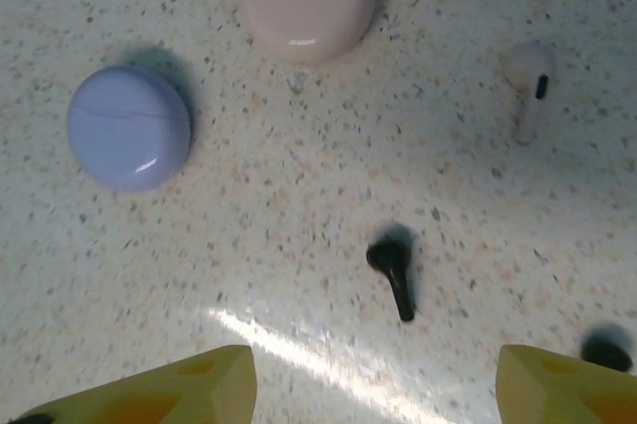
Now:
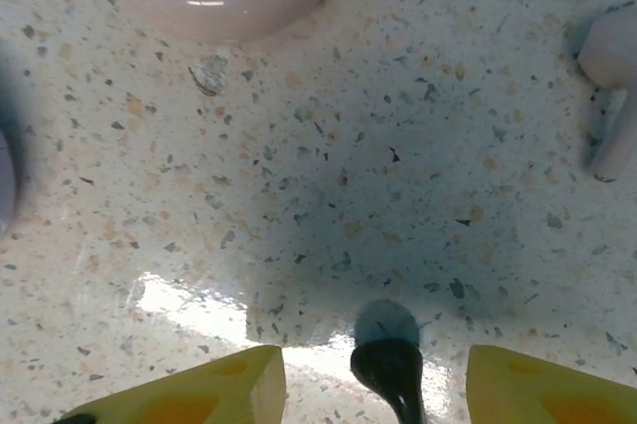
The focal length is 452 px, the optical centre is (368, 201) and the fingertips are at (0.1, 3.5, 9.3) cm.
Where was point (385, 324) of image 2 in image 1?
[389, 234]
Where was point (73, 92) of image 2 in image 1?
[224, 92]
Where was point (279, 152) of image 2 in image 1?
[333, 127]
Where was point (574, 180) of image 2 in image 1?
[507, 146]
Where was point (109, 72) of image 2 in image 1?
[245, 81]
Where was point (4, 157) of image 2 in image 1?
[187, 125]
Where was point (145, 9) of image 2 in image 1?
[267, 47]
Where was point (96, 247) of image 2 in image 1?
[224, 181]
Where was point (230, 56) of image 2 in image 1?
[309, 72]
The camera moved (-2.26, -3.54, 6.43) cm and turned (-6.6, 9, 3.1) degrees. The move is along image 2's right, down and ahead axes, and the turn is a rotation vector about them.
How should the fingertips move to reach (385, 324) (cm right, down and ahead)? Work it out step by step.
In image 1: (389, 234)
Lens distortion: small
With the camera's turn undone = (389, 234) rotated by (6.6, -9, -3.1) degrees = (318, 183)
Parallax in y = 183 - 324 = -141 px
Pixels from centre = 183 - 201 = -18 px
Depth = (focal length · move down - pixels from centre · move ahead) / parallax = (452 · (-3.54) - (-18) · 6.43) / (-141) = (-1600.08 - (-115.74)) / (-141) = -1484.34 / (-141) = 10.5 cm
Right of the camera = (x - centre x) · depth / focal length = (385 - 368) · 10.5 / 452 = 0.4 cm
Down from the camera = (y - centre y) · depth / focal length = (324 - 201) · 10.5 / 452 = 2.9 cm
From the fingertips = (right, down, depth) - fingertips = (0.4, 2.9, 10.5) - (0.1, 3.5, 9.3) = (0.3, -0.6, 1.2) cm
Between the fingers? maybe
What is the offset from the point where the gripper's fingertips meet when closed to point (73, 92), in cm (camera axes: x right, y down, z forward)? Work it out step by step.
In image 1: (224, 92)
Lens distortion: small
With the camera's turn undone = (224, 92) rotated by (6.6, -9, -3.1) degrees = (126, 36)
Parallax in y = 36 - 92 = -56 px
Pixels from centre = 36 - 201 = -165 px
Depth = (focal length · move down - pixels from centre · move ahead) / parallax = (452 · (-3.54) - (-165) · 6.43) / (-56) = (-1600.08 - (-1060.95)) / (-56) = -539.13 / (-56) = 9.6 cm
Right of the camera = (x - centre x) · depth / focal length = (73 - 368) · 9.6 / 452 = -6.3 cm
Down from the camera = (y - centre y) · depth / focal length = (92 - 201) · 9.6 / 452 = -2.3 cm
From the fingertips = (right, down, depth) - fingertips = (-6.3, -2.3, 9.6) - (0.1, 3.5, 9.3) = (-6.4, -5.8, 0.3) cm
Between the fingers? no
